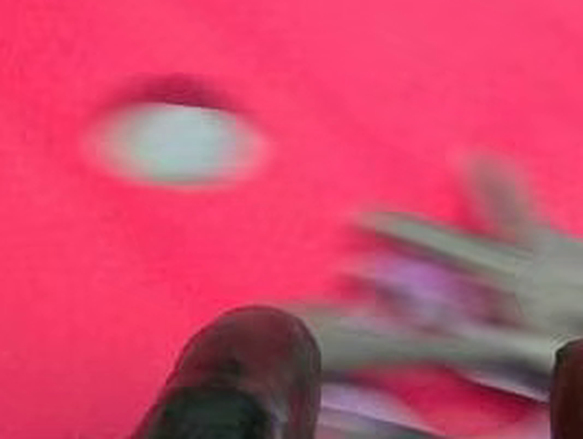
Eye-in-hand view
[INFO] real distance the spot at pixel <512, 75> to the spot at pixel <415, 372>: 7.8 centimeters
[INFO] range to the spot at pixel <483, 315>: 15.4 centimeters
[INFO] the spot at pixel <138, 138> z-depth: 18.4 centimeters
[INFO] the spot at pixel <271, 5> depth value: 20.6 centimeters
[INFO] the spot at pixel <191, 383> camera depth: 7.2 centimeters
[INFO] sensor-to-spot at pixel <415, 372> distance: 14.9 centimeters
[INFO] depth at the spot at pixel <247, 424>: 6.8 centimeters
